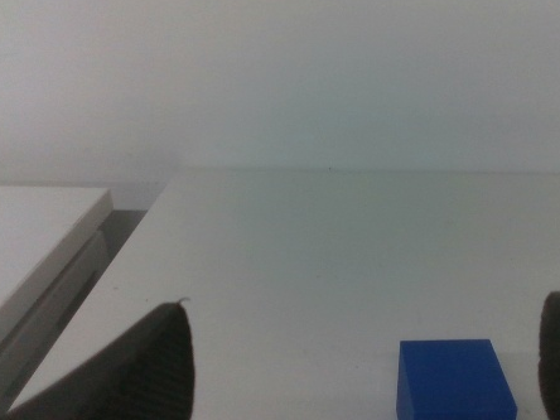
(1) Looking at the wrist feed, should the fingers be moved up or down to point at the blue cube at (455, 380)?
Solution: Down.
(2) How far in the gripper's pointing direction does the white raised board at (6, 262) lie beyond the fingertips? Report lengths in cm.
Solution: 31.6cm.
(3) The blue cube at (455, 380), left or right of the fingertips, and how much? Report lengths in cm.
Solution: Right 5.2cm.
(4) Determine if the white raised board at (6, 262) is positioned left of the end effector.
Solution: Yes.
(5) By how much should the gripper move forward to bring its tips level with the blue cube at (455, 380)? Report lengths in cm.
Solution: 13.7cm.
